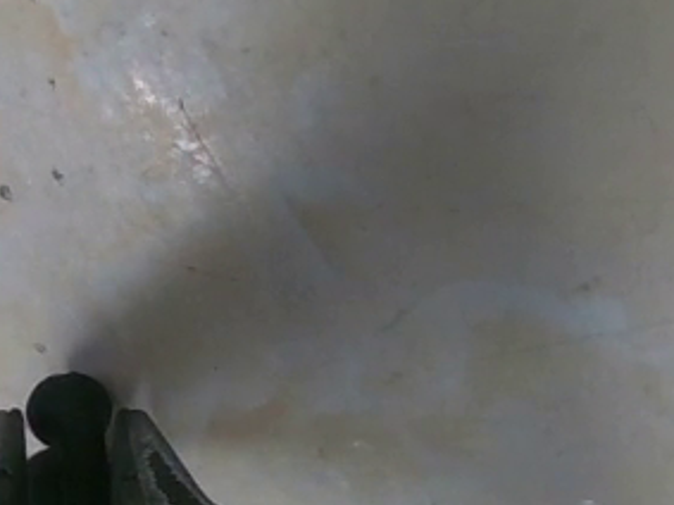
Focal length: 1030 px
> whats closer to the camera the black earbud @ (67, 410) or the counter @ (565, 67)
counter
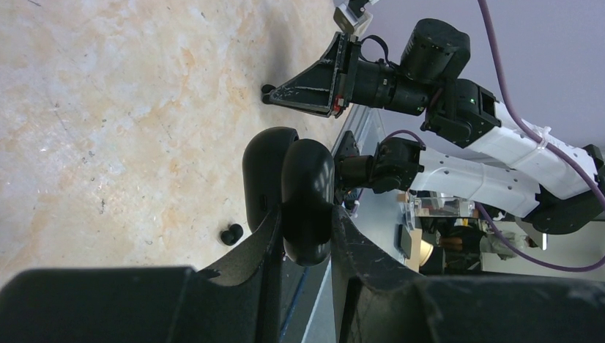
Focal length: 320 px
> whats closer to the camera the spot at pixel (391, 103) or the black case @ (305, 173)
black case @ (305, 173)
